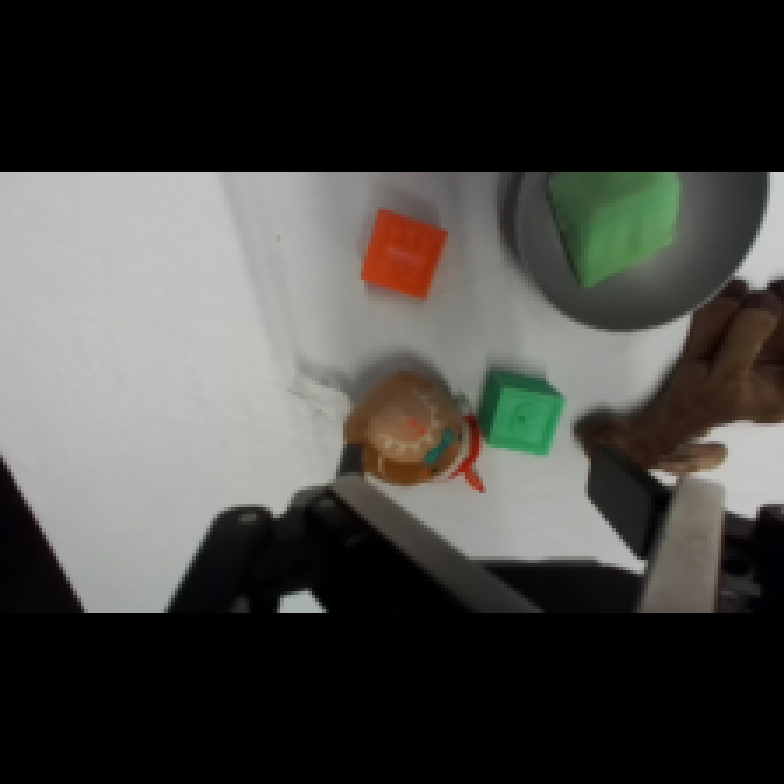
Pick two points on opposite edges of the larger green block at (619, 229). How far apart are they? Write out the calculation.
Physical size ≈ 9.2 cm
Endpoints: (558, 229), (673, 229)
Apparent size = 673 - 558 = 115 px
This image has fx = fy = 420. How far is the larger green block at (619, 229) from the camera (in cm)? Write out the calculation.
Distance from the camera = focal length * physical size / apparent size = 420 * 9.2 / 115 = 33.6 cm
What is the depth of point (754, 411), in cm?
37.2
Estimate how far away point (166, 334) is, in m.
0.410
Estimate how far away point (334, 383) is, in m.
0.421
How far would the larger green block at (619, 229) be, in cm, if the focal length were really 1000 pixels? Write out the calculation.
Distance from the camera = focal length * physical size / apparent size = 1000 * 9.2 / 115 = 80.0 cm
